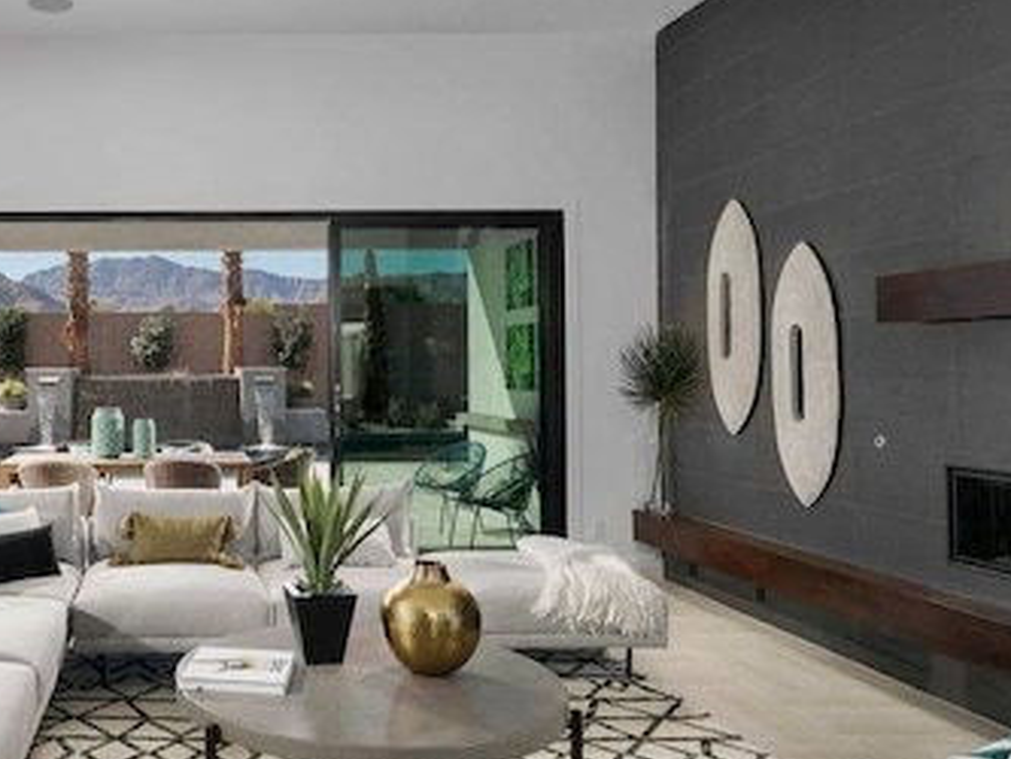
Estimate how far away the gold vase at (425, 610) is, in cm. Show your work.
Endpoints: (394, 585), (468, 663)
Physical size ≈ 28.4 cm
Apparent size = √((468 − 394)² + (663 − 585)²) = 108 px
Focal length ≈ 1260 px
Distance from the camera = focal length × physical size ÷ apparent size = 1260 × 28.4 ÷ 108 = 331.3 cm
